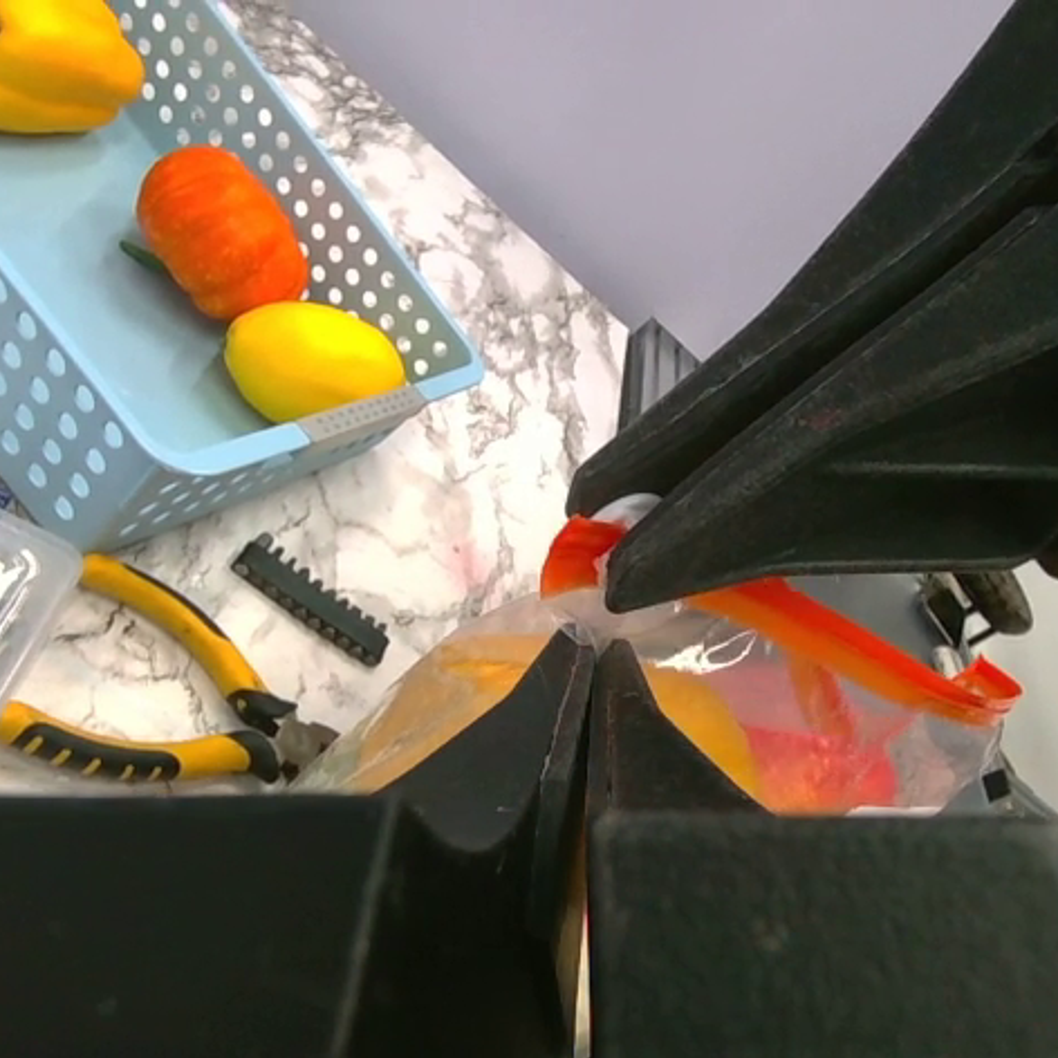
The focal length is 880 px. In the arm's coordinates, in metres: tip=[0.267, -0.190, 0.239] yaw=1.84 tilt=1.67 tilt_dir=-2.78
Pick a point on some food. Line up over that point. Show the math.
Food: at (303, 359)
Going straight down, the gripper lands at: (589, 659)
Error right in the image ≈ -0.042 m
Error up in the image ≈ 0.260 m
Image right, in the arm's axes = (cos(yaw), sin(yaw)) = (cos(1.84), sin(1.84)) = (-0.266, 0.964)
Image up, in the arm's axes = (-sin(yaw), cos(yaw)) = (-0.964, -0.266)
Move = error right × image right + error up × image up = -0.042 × (-0.266, 0.964) + 0.260 × (-0.964, -0.266) = (-0.239, -0.110) m
Target = tip + move = (0.267, -0.190) + (-0.239, -0.110) = (0.028, -0.300) m
Distance to move = √((-0.239)² + (-0.110)²) = 0.263 m
Lined up already (within 0.02 m)? 0.263 ≥ 0.02, so no
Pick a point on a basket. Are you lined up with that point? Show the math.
Basket: at (70, 359)
Going straight down, the gripper lands at: (589, 659)
Error right in the image ≈ -0.107 m
Error up in the image ≈ 0.147 m
Image right, in the arm's axes = (cos(yaw), sin(yaw)) = (cos(1.84), sin(1.84)) = (-0.266, 0.964)
Image up, in the arm's axes = (-sin(yaw), cos(yaw)) = (-0.964, -0.266)
Move = error right × image right + error up × image up = -0.107 × (-0.266, 0.964) + 0.147 × (-0.964, -0.266) = (-0.113, -0.142) m
Target = tip + move = (0.267, -0.190) + (-0.113, -0.142) = (0.154, -0.332) m
Distance to move = √((-0.113)² + (-0.142)²) = 0.181 m
Lined up (within 0.02 m)? 0.181 ≥ 0.02, so no
